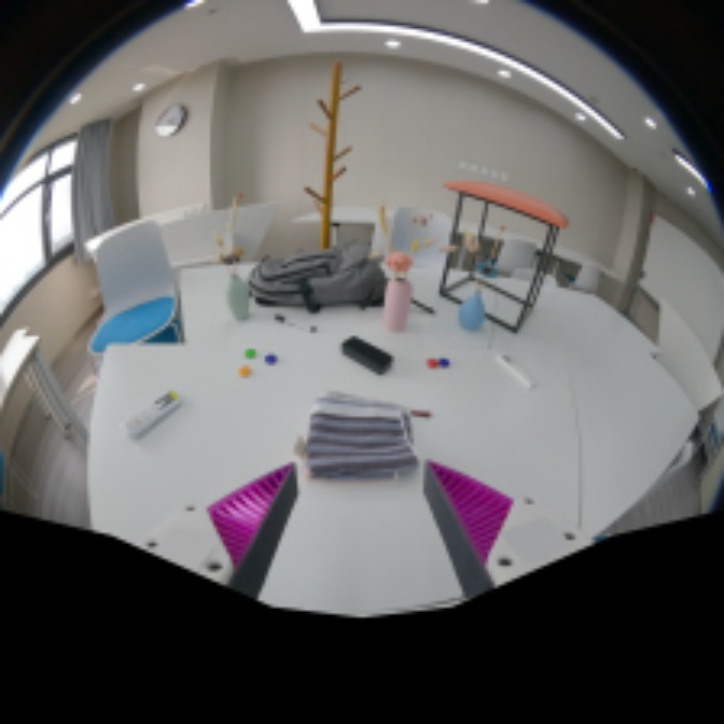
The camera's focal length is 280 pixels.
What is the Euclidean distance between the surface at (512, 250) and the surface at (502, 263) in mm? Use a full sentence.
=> The straight-line distance between the surface at (512, 250) and the surface at (502, 263) is 167 mm.
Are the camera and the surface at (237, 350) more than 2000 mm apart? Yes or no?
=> no
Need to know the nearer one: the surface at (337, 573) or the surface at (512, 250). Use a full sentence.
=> Of the two, the surface at (337, 573) and the surface at (512, 250), the one nearest the camera is the surface at (337, 573).
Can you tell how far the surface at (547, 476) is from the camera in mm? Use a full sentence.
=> Measured from the camera, the surface at (547, 476) is 463 mm away.
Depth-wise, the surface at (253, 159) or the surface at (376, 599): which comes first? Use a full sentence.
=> Between the surface at (253, 159) and the surface at (376, 599), the one that comes first in depth is the surface at (376, 599).
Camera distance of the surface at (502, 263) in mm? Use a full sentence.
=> Along the camera's viewing axis, the surface at (502, 263) is 2286 mm out.
